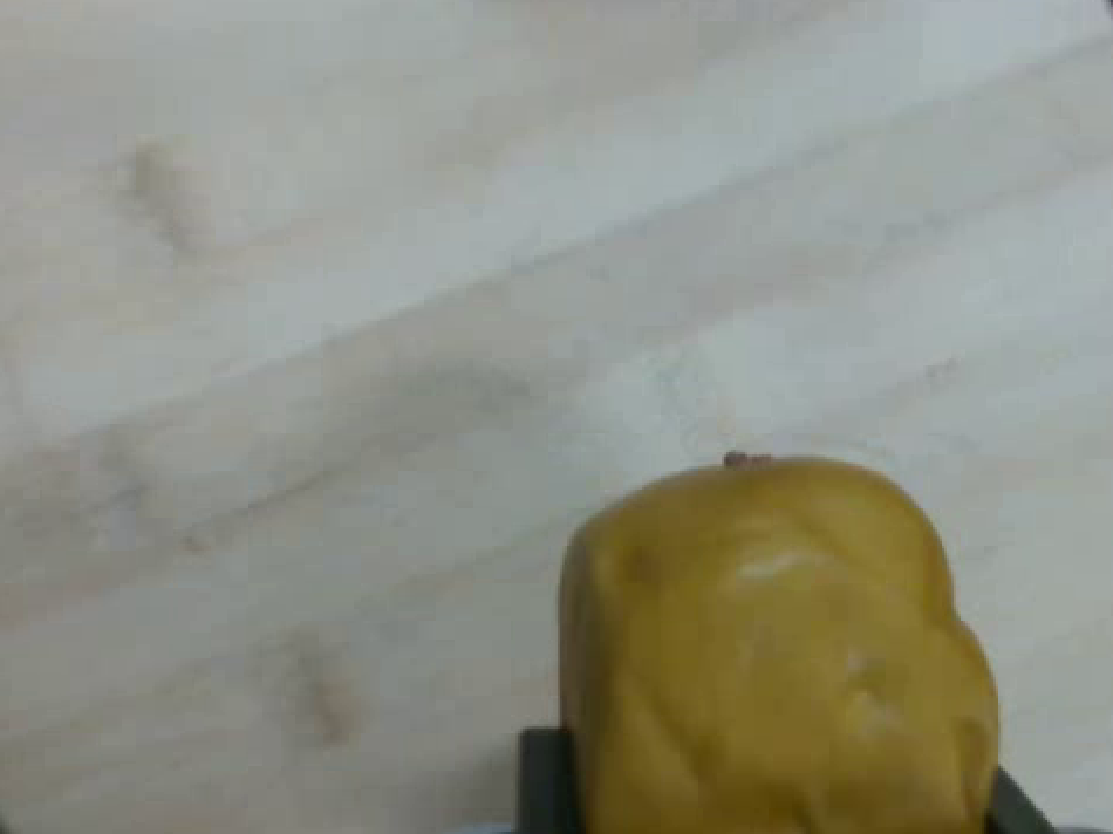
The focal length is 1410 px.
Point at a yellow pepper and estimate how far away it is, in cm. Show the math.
Location: (783, 715)
Endpoints: (575, 737), (997, 737)
Apparent size = 997 - 575 = 422 px
Physical size ≈ 4.4 cm
Depth = focal length × physical size / apparent size = 1410 × 4.4 / 422 = 14.7 cm
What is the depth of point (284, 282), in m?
0.267
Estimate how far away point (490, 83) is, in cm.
27.5
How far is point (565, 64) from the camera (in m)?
0.277
